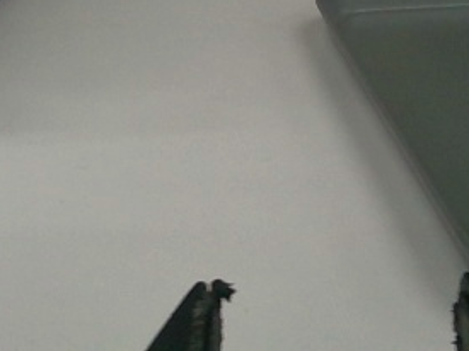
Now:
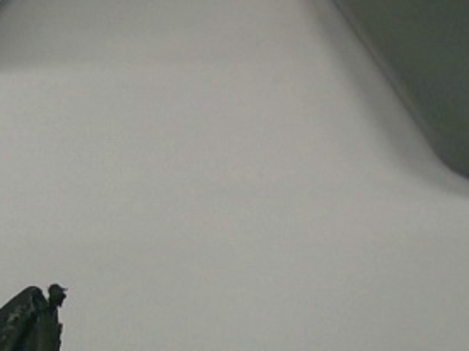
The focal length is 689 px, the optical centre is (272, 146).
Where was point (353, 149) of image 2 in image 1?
[365, 266]
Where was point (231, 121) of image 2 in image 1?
[210, 222]
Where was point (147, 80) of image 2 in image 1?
[110, 159]
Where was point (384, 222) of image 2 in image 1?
out of view
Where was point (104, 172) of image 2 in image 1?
[42, 306]
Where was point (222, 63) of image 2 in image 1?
[203, 134]
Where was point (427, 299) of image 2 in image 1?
out of view
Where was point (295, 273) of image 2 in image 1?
out of view
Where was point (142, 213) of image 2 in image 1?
out of view
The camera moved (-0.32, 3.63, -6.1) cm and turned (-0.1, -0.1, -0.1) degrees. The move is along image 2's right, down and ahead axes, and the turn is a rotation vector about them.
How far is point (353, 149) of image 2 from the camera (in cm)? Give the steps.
Match in image 1: (365, 266)
Lens distortion: small
With the camera's turn undone = (365, 266) rotated by (0.1, 0.1, 0.1) degrees = (366, 265)
Shift in y = 265 - 149 = 116 px
Pixels from centre = 265 - 146 = 119 px
Depth = (focal length · move down - pixels from centre · move ahead) / shift = (689 · 3.63 - 119 · (-6.1)) / 116 = (2501.07 - (-725.9)) / 116 = 3226.97 / 116 = 27.8 cm
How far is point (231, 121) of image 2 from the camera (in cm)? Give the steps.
Match in image 1: (210, 222)
Lens distortion: small
With the camera's turn undone = (210, 222) rotated by (0.1, 0.1, 0.1) degrees = (211, 221)
Shift in y = 221 - 121 = 100 px
Pixels from centre = 221 - 146 = 75 px
Depth = (focal length · move down - pixels from centre · move ahead) / shift = (689 · 3.63 - 75 · (-6.1)) / 100 = (2501.07 - (-457.5)) / 100 = 2958.57 / 100 = 29.6 cm
